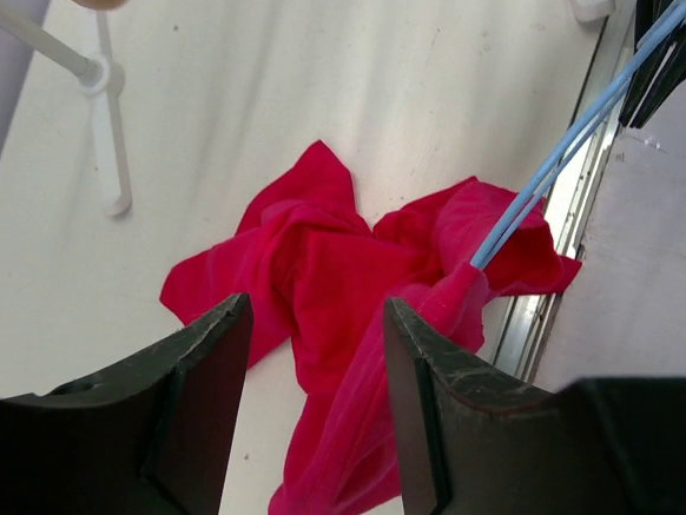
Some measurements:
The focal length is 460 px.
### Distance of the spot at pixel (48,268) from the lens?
roughly 60.4 cm

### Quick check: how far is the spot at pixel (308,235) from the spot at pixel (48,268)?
roughly 40.6 cm

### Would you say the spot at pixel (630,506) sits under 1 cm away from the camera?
no

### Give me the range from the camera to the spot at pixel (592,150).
roughly 45.2 cm

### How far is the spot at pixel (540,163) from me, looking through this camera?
roughly 46.2 cm

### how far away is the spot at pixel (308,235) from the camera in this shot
roughly 42.1 cm

